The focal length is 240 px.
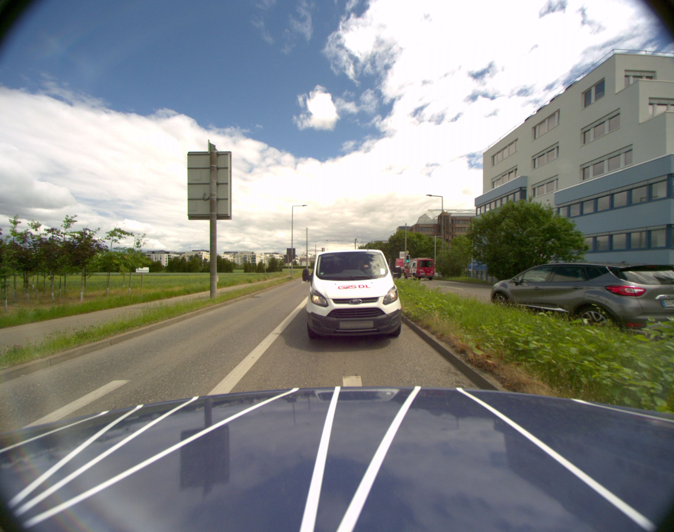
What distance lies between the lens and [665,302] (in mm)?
3730

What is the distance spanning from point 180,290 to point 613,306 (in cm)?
2322

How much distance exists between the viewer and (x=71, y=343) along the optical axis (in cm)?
514

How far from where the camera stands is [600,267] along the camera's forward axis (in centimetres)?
2236

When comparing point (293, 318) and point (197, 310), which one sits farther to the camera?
point (197, 310)

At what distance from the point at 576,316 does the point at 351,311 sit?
4.96m

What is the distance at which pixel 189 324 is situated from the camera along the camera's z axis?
288 inches

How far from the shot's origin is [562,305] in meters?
5.34

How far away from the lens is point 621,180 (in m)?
20.0

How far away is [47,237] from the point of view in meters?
18.4

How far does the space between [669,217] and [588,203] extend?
9.93m

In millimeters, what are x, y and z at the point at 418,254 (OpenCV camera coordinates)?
(24803, -4418, 72958)

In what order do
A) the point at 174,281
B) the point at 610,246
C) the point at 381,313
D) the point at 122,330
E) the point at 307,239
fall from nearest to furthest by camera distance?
the point at 381,313, the point at 122,330, the point at 610,246, the point at 174,281, the point at 307,239

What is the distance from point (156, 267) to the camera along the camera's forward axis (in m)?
69.6

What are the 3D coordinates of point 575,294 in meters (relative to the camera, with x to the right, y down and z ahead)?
(5.16, 0.56, 5.14)

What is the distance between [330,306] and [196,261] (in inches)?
3061

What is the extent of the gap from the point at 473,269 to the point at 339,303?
41689mm

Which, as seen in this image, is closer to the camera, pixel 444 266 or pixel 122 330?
pixel 122 330

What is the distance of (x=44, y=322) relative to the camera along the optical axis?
992 cm

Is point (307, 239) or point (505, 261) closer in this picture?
point (505, 261)

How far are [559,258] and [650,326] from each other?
44.2 feet

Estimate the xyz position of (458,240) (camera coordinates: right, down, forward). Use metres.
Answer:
(34.05, -8.13, 67.34)

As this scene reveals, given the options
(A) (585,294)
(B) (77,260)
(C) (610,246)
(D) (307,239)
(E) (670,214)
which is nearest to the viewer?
(A) (585,294)
